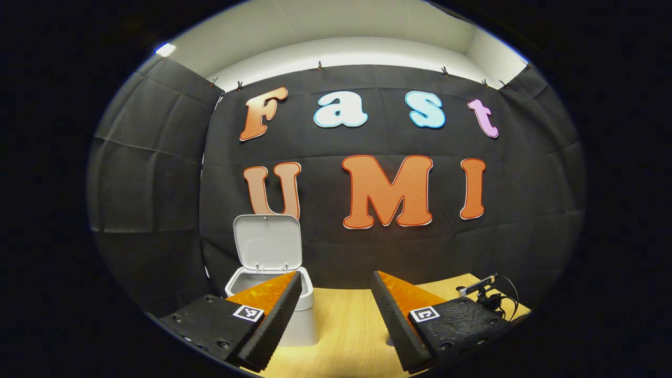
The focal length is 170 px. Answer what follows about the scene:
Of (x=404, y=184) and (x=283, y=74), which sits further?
(x=283, y=74)

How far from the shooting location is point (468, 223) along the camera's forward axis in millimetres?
577

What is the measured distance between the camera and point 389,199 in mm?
646

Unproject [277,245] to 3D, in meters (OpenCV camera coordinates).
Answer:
(-0.182, 0.195, 0.480)

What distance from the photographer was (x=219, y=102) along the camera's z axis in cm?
83.2

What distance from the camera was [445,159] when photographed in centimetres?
60.0

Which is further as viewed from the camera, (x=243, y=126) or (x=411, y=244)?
(x=243, y=126)

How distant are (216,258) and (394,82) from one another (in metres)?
1.465

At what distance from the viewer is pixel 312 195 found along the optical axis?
0.707 metres

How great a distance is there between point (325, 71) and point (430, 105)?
0.640 m

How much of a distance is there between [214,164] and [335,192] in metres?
0.717

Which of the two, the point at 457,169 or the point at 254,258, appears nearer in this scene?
the point at 254,258

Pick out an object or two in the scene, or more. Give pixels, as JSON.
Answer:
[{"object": "white garbage bin", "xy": [299, 325]}]

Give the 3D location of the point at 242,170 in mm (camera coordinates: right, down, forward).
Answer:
(-490, -125, 783)

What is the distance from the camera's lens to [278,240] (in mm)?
481

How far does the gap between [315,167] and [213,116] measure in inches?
34.52

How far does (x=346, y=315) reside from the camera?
1.695 ft

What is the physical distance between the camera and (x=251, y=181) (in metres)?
0.764
